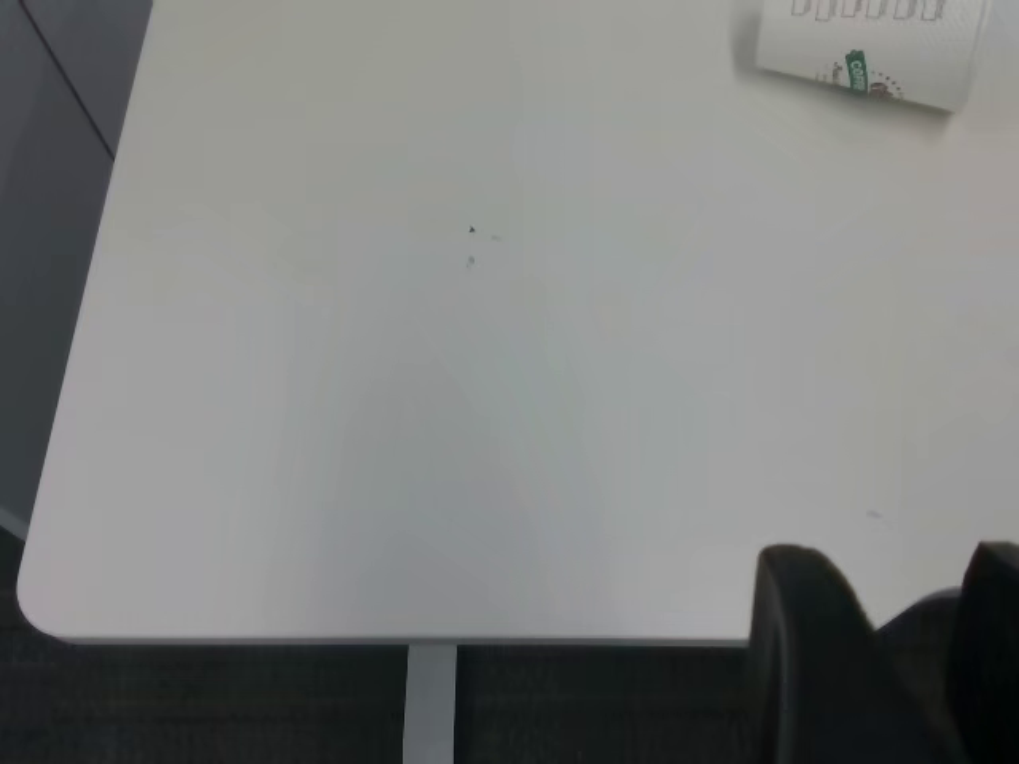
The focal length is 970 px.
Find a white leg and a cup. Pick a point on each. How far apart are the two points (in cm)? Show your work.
White leg: at (430, 707), depth: about 127.0 cm
Cup: at (879, 48), depth: about 55.8 cm
Difference across the image: about 68.3 cm
Depth difference = 127.0 - 55.8 = 71.2 cm
Distance = sqrt(difference across the image^2 + depth difference^2) = sqrt(68.3^2 + 71.2^2) = 98.7 cm
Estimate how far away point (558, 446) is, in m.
0.51
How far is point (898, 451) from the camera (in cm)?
49.9
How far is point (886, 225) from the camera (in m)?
0.56
